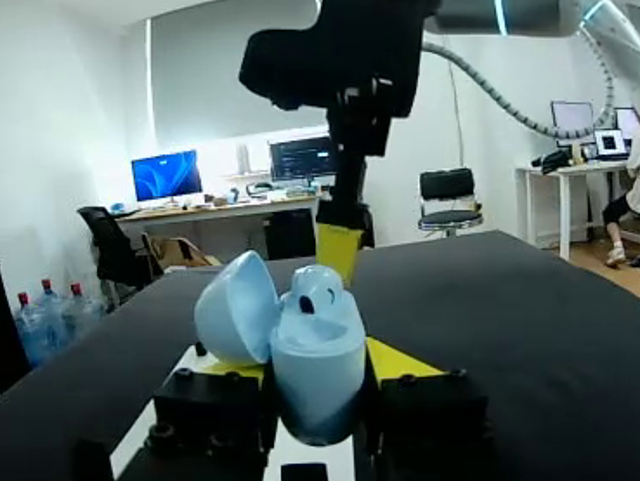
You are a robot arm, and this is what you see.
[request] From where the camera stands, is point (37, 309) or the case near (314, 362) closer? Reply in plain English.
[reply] In the comparison between point (37, 309) and the case near (314, 362), the closer to the camera is the case near (314, 362).
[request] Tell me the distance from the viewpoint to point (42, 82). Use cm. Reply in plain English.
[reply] The camera is separated from point (42, 82) by 177.9 cm.
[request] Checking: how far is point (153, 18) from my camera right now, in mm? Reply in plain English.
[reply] The depth of point (153, 18) is 2569 mm.
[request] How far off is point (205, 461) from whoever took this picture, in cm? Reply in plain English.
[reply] The z-distance from the camera to point (205, 461) is 7.2 cm.
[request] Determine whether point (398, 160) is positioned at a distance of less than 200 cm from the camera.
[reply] no
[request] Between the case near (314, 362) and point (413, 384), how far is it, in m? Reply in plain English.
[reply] Straight-line distance, point (413, 384) to the case near (314, 362): 0.027 m.
